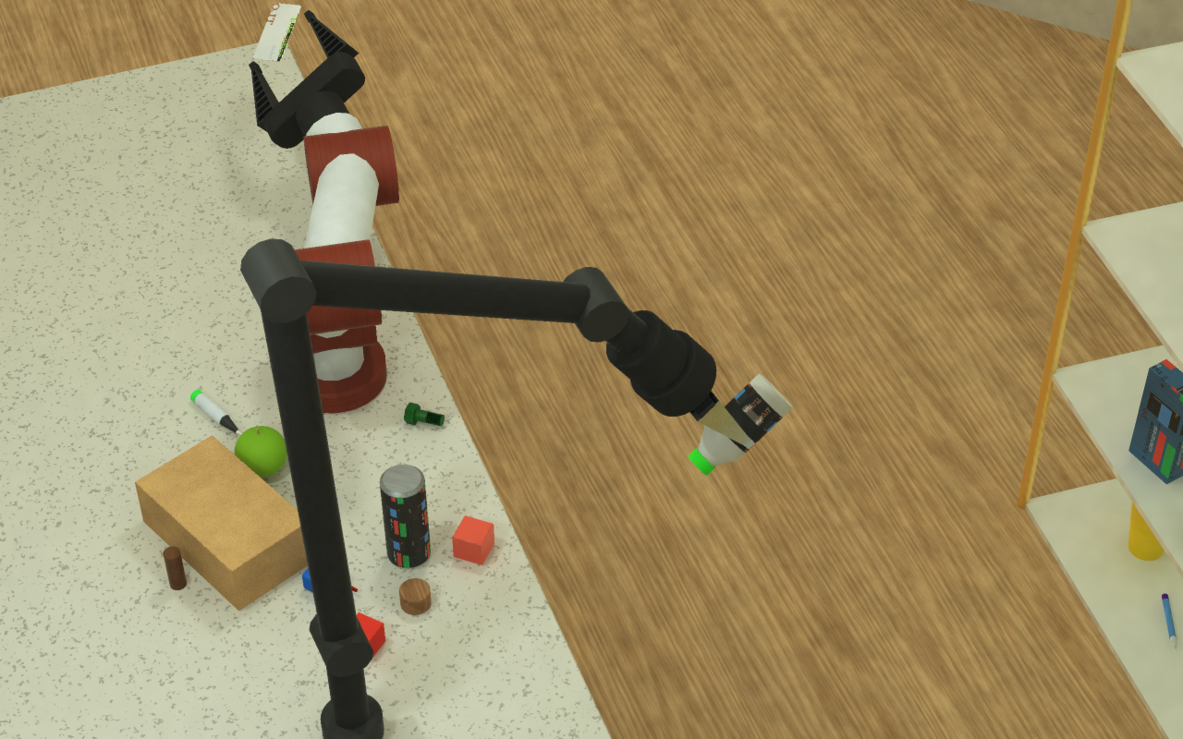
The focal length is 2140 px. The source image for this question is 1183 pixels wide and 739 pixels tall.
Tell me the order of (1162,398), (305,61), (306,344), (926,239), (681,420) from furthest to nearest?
(305,61) > (926,239) > (681,420) > (1162,398) > (306,344)

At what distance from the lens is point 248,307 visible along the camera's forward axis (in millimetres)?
2915

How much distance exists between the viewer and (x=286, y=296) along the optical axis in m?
1.900

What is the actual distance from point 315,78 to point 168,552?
71.6 centimetres

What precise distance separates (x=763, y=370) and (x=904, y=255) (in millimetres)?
429

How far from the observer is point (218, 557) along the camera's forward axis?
249.6cm

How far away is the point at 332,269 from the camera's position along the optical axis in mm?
1940

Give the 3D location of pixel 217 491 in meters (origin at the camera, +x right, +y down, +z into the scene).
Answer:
(-0.449, 0.147, 2.571)

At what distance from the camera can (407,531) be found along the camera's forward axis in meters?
2.527

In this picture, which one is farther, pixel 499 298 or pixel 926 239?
pixel 926 239

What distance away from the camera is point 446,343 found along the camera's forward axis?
3.938 m

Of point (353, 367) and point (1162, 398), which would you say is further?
point (1162, 398)

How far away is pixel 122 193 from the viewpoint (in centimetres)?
309.2

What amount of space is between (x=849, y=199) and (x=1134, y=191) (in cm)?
56.8

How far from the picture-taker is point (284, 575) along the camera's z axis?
2558mm

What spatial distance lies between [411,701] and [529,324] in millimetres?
1608

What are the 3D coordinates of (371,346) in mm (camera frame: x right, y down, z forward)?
(-289, -30, 2807)
